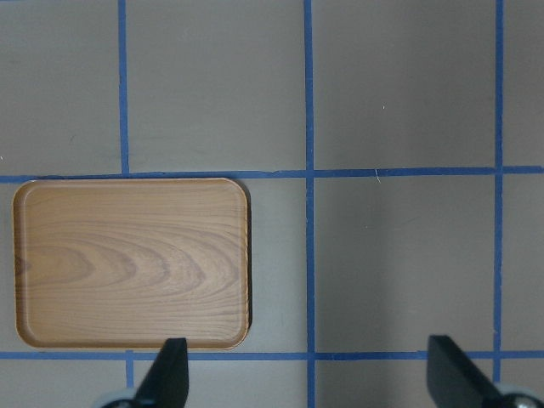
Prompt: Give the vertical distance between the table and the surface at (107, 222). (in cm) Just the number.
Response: 0.0

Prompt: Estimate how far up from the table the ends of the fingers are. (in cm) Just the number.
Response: 35.7

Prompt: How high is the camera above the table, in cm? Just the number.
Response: 51.6

